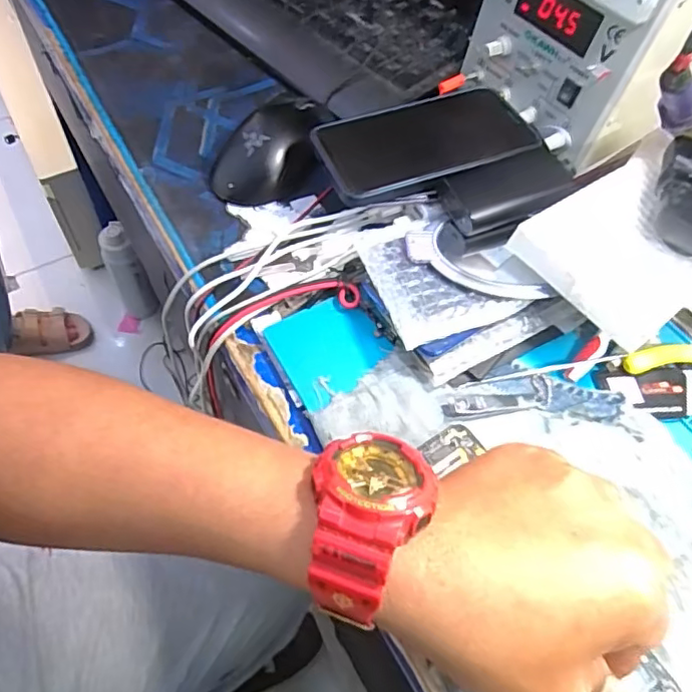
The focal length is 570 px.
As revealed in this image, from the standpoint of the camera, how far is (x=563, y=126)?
440mm

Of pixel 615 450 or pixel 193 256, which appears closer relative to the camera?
pixel 615 450

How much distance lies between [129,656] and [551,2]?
603mm

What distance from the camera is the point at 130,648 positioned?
1.583 feet

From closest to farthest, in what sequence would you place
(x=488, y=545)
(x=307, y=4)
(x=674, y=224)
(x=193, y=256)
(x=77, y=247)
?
1. (x=488, y=545)
2. (x=674, y=224)
3. (x=193, y=256)
4. (x=307, y=4)
5. (x=77, y=247)

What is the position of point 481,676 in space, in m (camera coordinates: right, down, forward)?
(0.049, 0.118, 0.226)

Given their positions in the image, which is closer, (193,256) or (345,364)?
(345,364)

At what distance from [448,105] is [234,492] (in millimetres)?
344

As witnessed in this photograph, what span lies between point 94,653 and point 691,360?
1.595ft

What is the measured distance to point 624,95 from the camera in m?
0.41

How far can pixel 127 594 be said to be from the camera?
1.628ft

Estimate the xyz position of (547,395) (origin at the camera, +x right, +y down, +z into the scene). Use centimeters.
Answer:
(12.4, 2.9, 36.6)

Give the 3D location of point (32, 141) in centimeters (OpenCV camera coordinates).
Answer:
(-93.3, -60.7, 156.9)

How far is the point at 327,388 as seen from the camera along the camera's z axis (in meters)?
0.36

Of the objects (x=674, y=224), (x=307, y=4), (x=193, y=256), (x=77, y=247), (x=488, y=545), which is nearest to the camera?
(x=488, y=545)

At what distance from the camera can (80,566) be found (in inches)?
19.55

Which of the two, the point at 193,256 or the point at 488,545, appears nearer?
the point at 488,545

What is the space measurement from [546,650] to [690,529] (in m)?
0.16

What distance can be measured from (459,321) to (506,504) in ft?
0.44

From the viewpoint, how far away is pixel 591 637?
0.22m

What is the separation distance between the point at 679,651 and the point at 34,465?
315 mm

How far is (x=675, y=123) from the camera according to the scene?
37.5 cm

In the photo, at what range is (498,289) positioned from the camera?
1.174ft
